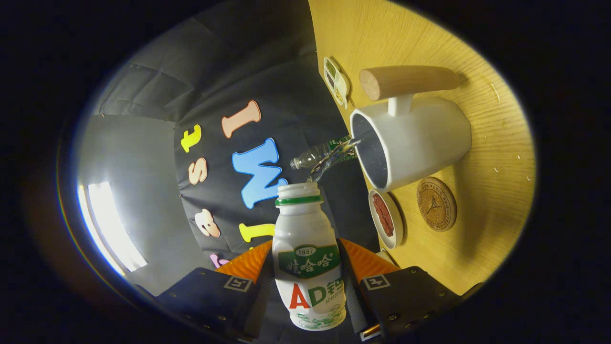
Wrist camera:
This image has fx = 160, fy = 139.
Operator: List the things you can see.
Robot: A white bottle with a green and red label, a white mug with a wooden handle, a clear bottle, a round cork-like disc, a round dish, colourful letters on a dark cloth, and a wooden surface.
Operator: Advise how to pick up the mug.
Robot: Grasp it firmly by its wooden handle and keep it upright.
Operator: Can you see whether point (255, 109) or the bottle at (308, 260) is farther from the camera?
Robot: point (255, 109)
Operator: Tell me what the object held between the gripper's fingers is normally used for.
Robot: Holding a drink
